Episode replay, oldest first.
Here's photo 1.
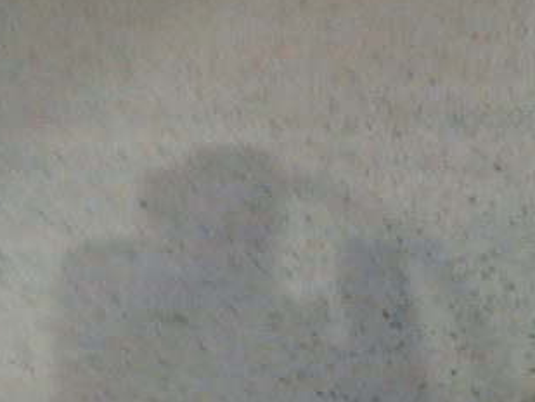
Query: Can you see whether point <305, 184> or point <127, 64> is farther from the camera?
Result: point <127, 64>
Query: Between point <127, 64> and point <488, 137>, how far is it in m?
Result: about 0.231 m
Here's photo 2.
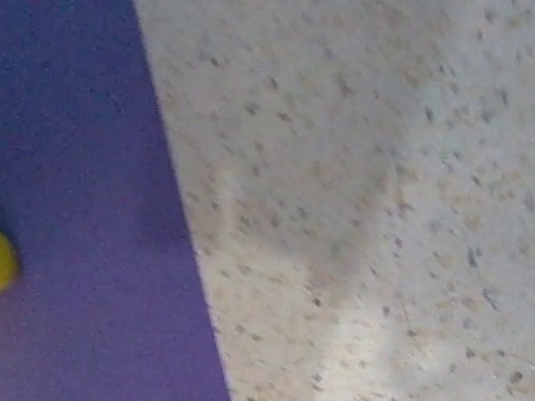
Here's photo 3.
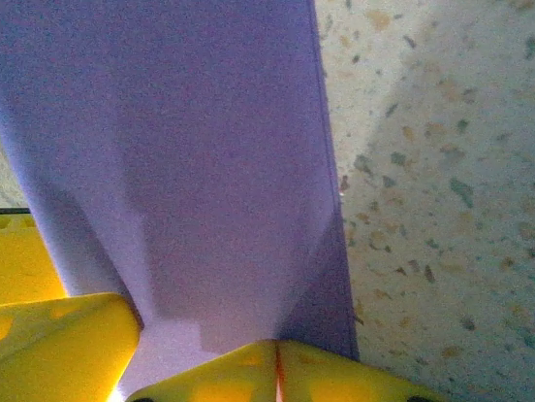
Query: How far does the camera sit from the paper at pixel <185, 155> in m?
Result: about 0.081 m
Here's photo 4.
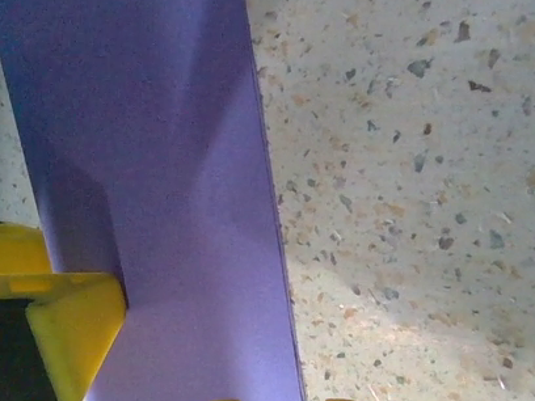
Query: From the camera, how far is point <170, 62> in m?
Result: about 0.141 m
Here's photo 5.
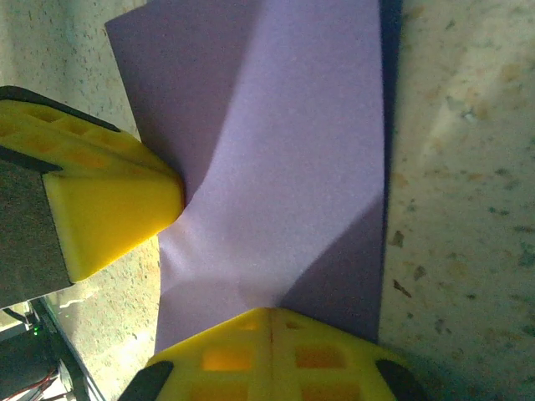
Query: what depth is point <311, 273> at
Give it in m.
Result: about 0.080 m
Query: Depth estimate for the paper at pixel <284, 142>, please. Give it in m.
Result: about 0.077 m
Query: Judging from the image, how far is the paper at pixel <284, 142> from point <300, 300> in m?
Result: about 0.041 m
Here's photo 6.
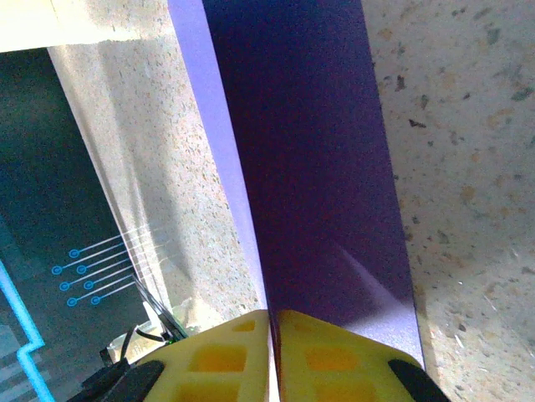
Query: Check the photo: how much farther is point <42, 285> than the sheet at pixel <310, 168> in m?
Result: about 0.535 m
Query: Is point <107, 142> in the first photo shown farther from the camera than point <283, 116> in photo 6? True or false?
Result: true
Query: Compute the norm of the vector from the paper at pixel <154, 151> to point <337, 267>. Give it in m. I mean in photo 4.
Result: about 0.065 m
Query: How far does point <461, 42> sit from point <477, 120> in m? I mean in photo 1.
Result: about 0.069 m
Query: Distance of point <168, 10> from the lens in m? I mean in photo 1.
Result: about 0.470 m
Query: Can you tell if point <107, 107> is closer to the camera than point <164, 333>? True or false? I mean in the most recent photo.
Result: true
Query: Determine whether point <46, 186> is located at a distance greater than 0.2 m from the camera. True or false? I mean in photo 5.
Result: false
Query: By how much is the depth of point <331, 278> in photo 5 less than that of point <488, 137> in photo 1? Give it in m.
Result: 0.286 m
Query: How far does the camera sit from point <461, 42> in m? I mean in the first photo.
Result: about 0.413 m
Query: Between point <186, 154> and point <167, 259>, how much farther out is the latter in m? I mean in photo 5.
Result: about 0.026 m
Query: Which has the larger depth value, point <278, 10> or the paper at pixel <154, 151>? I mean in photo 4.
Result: the paper at pixel <154, 151>
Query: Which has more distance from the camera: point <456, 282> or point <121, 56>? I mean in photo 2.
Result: point <121, 56>
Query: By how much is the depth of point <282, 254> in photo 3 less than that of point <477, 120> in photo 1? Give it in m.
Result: 0.293 m
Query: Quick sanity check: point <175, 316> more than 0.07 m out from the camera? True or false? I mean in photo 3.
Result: true
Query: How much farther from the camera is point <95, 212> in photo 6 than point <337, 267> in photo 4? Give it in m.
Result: 0.554 m
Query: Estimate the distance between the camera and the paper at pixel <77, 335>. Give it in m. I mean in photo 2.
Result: about 0.200 m
